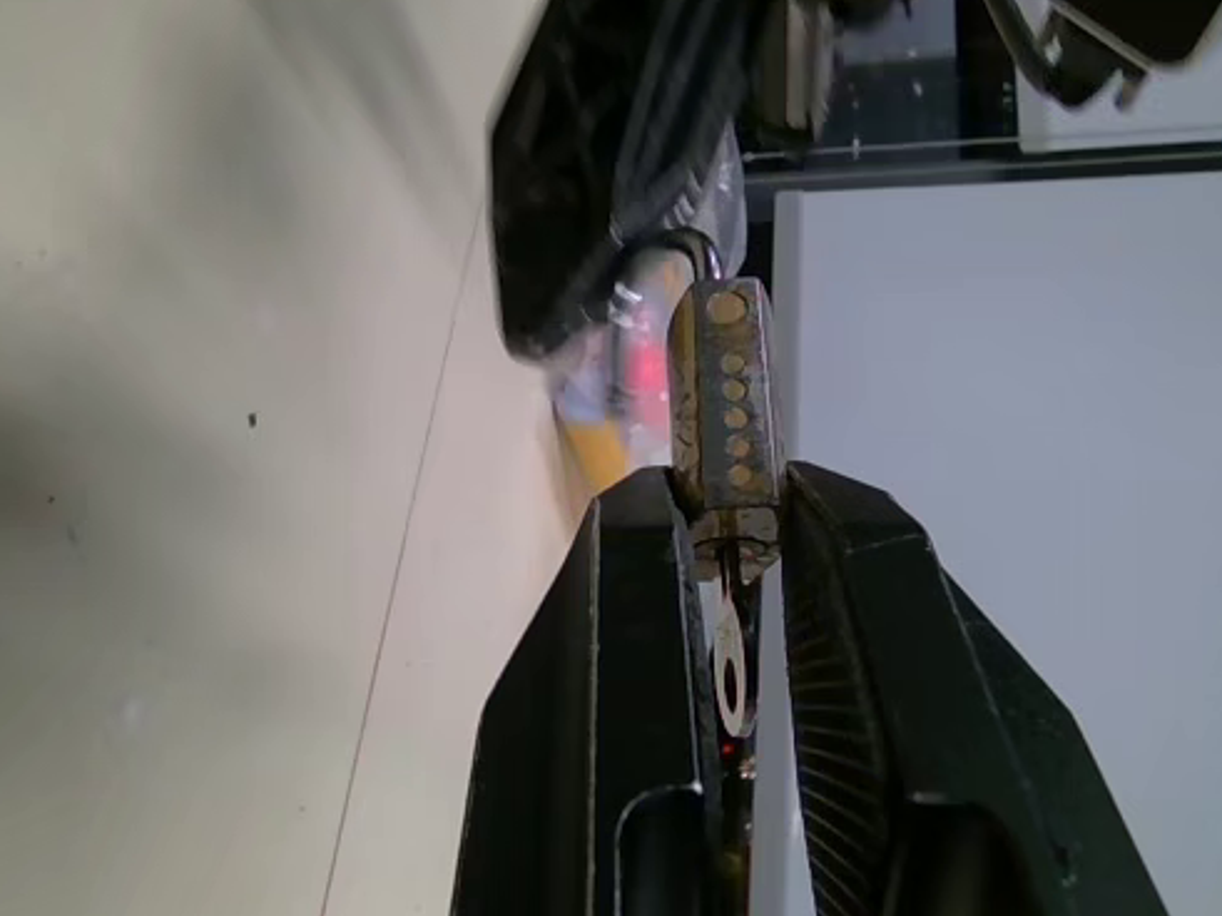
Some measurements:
(1) What's the actual width across the padlock? Round it. Tell me briefly.
Solution: The padlock is approximately 1 cm in width.
(2) What distance separates the padlock from the camera? Round it. Tell me briefly.
Solution: Along the camera's viewing axis, the padlock is 10 cm out.
